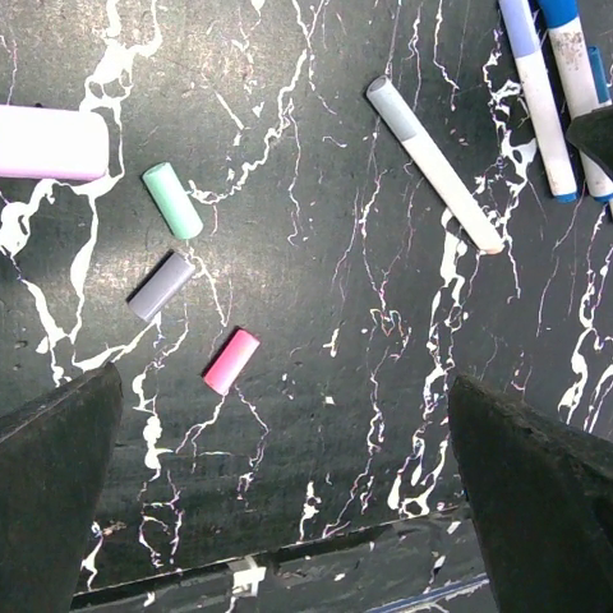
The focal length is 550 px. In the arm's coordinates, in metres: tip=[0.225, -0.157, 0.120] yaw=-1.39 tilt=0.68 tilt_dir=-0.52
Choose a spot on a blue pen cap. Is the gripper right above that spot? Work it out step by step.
Blue pen cap: at (594, 50)
Going straight down, the gripper lands at: (172, 275)
Gap right in the image ≈ 0.239 m
Gap up in the image ≈ 0.096 m
Image right, in the arm's axes = (cos(yaw), sin(yaw)) = (cos(-1.39), sin(-1.39)) = (0.180, -0.984)
Image up, in the arm's axes = (-sin(yaw), cos(yaw)) = (0.984, 0.180)
Move = gap right × image right + gap up × image up = 0.239 × (0.180, -0.984) + 0.096 × (0.984, 0.180) = (0.137, -0.218) m
Goal = tip + move = (0.225, -0.157) + (0.137, -0.218) = (0.362, -0.375) m
Length of the move = √(0.137² + (-0.218)²) = 0.257 m
Lined up (within 0.02 m)? 0.257 ≥ 0.02, so no
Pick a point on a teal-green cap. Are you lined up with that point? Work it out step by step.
Teal-green cap: at (161, 179)
Going straight down, the gripper lands at: (172, 275)
Gap right in the image ≈ -0.002 m
Gap up in the image ≈ 0.041 m
Image right, in the arm's axes = (cos(yaw), sin(yaw)) = (cos(-1.39), sin(-1.39)) = (0.180, -0.984)
Image up, in the arm's axes = (-sin(yaw), cos(yaw)) = (0.984, 0.180)
Move = gap right × image right + gap up × image up = -0.002 × (0.180, -0.984) + 0.041 × (0.984, 0.180) = (0.040, 0.009) m
Goal = tip + move = (0.225, -0.157) + (0.040, 0.009) = (0.265, -0.148) m
Length of the move = √(0.040² + 0.009²) = 0.041 m
Lined up (within 0.02 m)? 0.041 ≥ 0.02, so no
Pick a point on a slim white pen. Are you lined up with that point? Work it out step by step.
Slim white pen: at (383, 95)
Going straight down, the gripper lands at: (172, 275)
Gap right in the image ≈ 0.101 m
Gap up in the image ≈ 0.072 m
Image right, in the arm's axes = (cos(yaw), sin(yaw)) = (cos(-1.39), sin(-1.39)) = (0.180, -0.984)
Image up, in the arm's axes = (-sin(yaw), cos(yaw)) = (0.984, 0.180)
Move = gap right × image right + gap up × image up = 0.101 × (0.180, -0.984) + 0.072 × (0.984, 0.180) = (0.089, -0.086) m
Goal = tip + move = (0.225, -0.157) + (0.089, -0.086) = (0.314, -0.243) m
Length of the move = √(0.089² + (-0.086)²) = 0.124 m
Lined up (within 0.02 m)? 0.124 ≥ 0.02, so no
